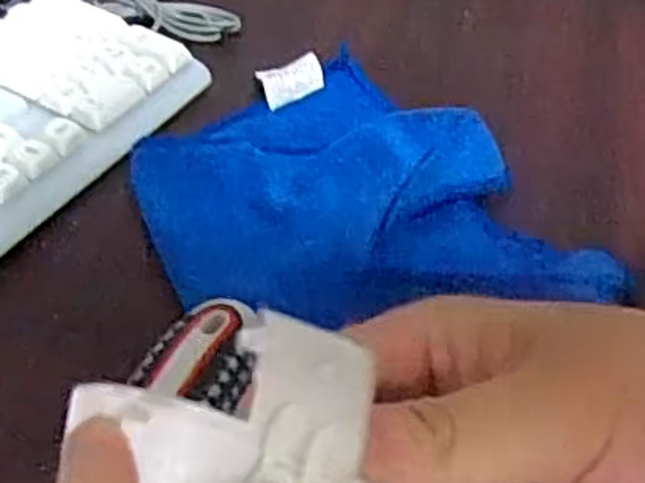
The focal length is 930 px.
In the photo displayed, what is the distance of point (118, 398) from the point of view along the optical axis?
16.1 cm

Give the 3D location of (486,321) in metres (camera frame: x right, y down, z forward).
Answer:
(0.034, 0.017, 0.197)

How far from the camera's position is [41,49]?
0.447 meters

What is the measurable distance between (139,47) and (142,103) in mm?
35

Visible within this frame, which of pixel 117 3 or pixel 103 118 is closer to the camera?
pixel 103 118

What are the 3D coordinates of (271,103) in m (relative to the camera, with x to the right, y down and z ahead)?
(-0.025, -0.068, 0.453)

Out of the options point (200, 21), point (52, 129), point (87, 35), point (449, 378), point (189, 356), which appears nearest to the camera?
point (449, 378)

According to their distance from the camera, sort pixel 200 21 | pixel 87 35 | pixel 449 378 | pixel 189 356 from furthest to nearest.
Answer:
1. pixel 200 21
2. pixel 87 35
3. pixel 189 356
4. pixel 449 378

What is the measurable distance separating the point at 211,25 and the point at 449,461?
1.278ft

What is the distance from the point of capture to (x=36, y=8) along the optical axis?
476mm

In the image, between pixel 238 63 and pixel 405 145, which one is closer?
pixel 405 145

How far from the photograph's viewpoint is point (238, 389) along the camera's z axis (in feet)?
0.992

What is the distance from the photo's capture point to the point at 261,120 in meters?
0.444

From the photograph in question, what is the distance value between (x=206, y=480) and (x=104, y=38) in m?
0.340

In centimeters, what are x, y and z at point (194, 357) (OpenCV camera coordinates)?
(-4.1, 3.7, 30.0)

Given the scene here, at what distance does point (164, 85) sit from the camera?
449mm

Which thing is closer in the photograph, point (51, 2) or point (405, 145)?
point (405, 145)

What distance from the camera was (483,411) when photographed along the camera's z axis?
16.7 cm

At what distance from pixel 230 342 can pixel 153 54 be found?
0.650ft

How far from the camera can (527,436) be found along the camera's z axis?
16.8 centimetres

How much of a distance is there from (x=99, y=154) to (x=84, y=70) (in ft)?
0.165

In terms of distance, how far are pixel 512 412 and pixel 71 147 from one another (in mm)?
287

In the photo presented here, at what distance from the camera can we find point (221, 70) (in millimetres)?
499
